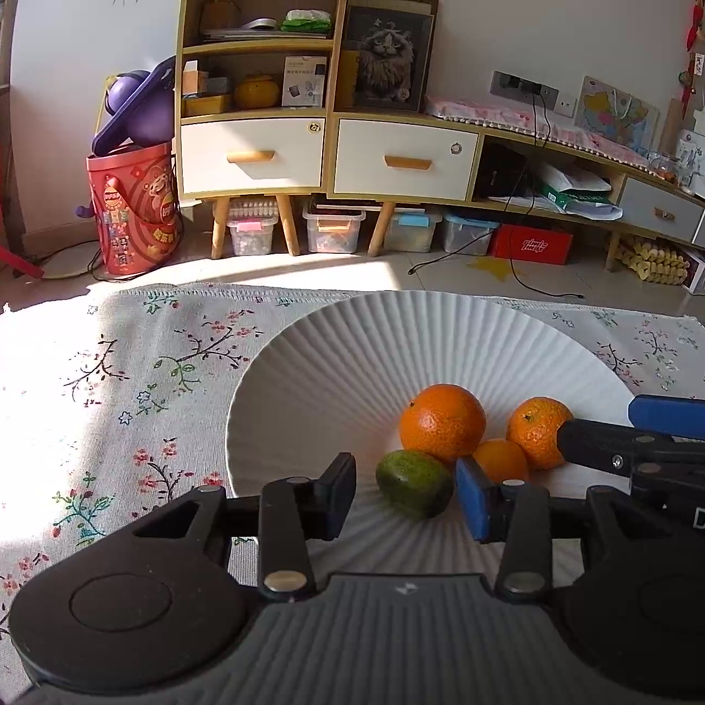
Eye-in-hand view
### Of the red bucket near (130, 182) and the green fruit near (413, 480), which is physically wider?
The red bucket

### Pretend the robot grabs the floral cloth near (106, 397) and brings it to the white ribbed plate near (332, 385). Does the gripper carry it left or right in the frame?
Right

### The red bucket near (130, 182) stays put; to reach it, must the white ribbed plate near (332, 385) move farther from the camera or closer to it?
Farther

### which way does the floral cloth near (106, 397) need to move to get to the green fruit near (413, 480)? left or right?
Right

### If you use the red bucket near (130, 182) as a reference, is the green fruit near (413, 480) on the left or the right in the photo?
Right

### Tell me whether the green fruit near (413, 480) has to head closer to the camera or farther from the camera to reach the red bucket near (130, 182).
Farther

### Relative to where the red bucket near (130, 182) is, is the floral cloth near (106, 397) closer to the lens or farther from it?
Closer

